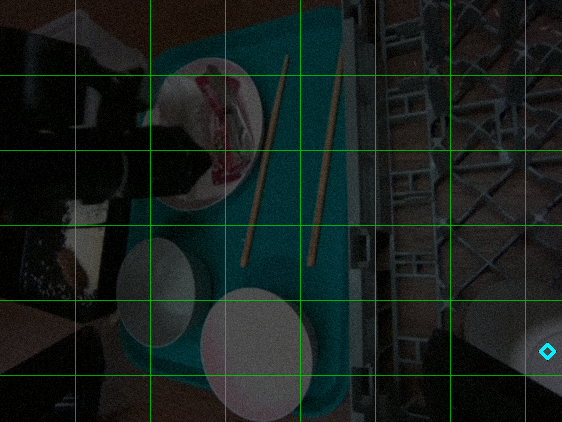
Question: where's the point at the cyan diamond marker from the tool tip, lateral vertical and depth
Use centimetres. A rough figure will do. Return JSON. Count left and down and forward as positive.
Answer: {"left_cm": -14, "down_cm": 7, "forward_cm": 7}

